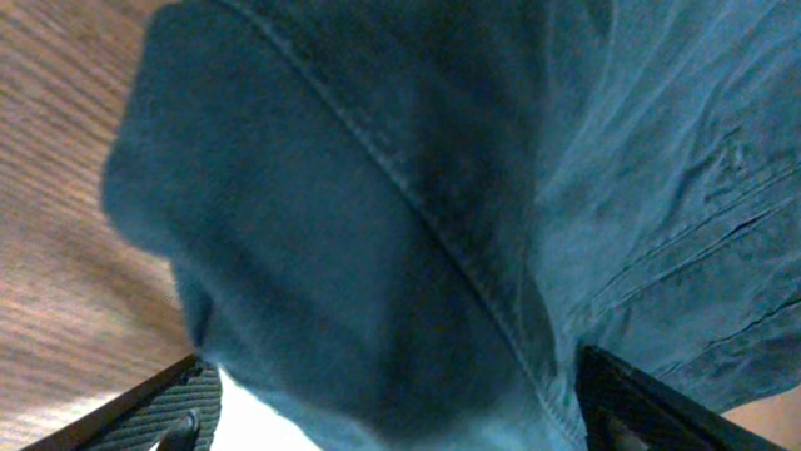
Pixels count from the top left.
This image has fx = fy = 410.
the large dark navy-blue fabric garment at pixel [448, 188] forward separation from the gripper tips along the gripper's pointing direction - 3.3 centimeters
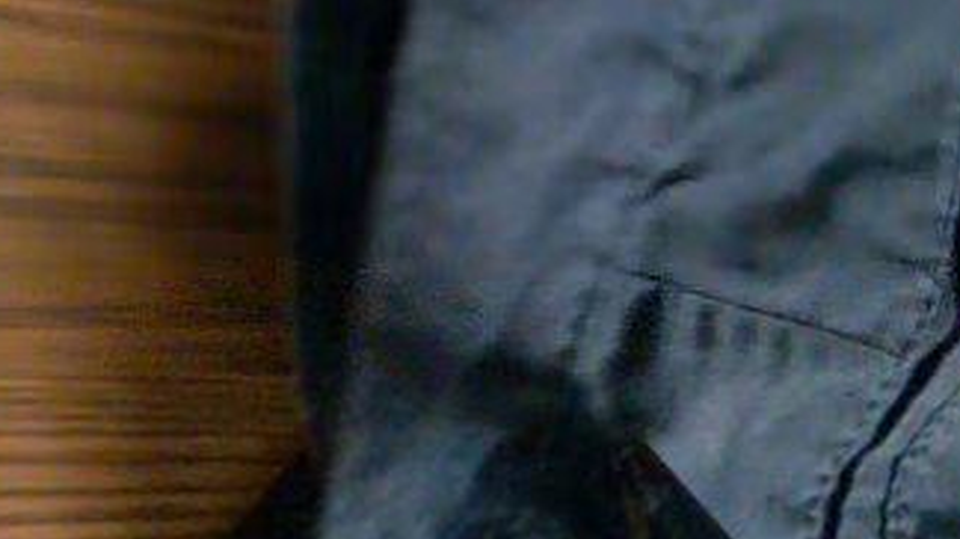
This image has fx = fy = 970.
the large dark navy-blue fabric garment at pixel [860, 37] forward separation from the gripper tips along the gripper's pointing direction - 5.7 centimeters
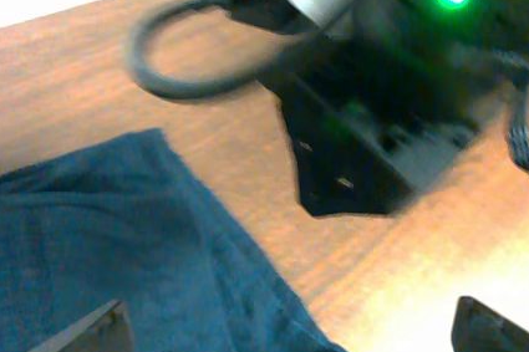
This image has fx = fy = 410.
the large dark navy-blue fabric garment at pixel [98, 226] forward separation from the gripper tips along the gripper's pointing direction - 16.7 centimeters
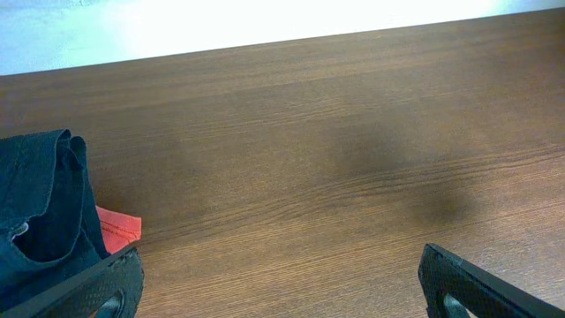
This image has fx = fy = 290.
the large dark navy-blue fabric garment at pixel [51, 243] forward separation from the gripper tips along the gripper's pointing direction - 11.8 centimeters
